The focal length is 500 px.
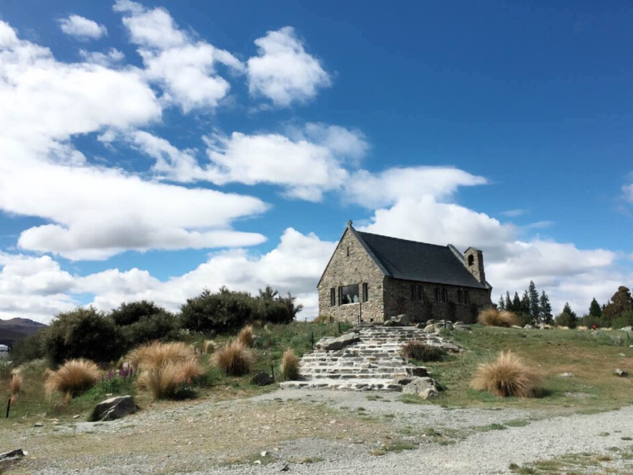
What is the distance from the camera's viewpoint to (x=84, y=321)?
75.3ft

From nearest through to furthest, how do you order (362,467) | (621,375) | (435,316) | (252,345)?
(362,467), (621,375), (252,345), (435,316)

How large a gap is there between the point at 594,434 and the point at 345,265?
24.8m

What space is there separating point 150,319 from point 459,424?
1991cm

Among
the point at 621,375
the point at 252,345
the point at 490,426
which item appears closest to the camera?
the point at 490,426

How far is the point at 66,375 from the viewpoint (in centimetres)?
1491

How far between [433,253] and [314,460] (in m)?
31.7

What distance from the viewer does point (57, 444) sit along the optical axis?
8848 mm

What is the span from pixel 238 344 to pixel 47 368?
28.9ft

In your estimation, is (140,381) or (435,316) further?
(435,316)

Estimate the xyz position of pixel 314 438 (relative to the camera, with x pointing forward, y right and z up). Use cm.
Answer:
(878, -4, -350)

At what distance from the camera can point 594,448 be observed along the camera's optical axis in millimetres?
7823

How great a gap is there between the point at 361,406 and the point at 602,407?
242 inches

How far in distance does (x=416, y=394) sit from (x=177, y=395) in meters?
6.68

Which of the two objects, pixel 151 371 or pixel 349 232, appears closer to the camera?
pixel 151 371

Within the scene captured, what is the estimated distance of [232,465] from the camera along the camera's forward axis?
268 inches

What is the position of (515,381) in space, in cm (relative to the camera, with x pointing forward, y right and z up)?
(1398, 554, -401)

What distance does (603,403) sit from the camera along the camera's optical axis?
1327 centimetres

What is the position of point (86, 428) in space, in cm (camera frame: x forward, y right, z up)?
(1059, -484, -400)

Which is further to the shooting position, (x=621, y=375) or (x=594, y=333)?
(x=594, y=333)

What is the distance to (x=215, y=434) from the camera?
30.6 ft

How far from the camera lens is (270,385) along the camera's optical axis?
16.2m

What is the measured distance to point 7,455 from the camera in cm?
736
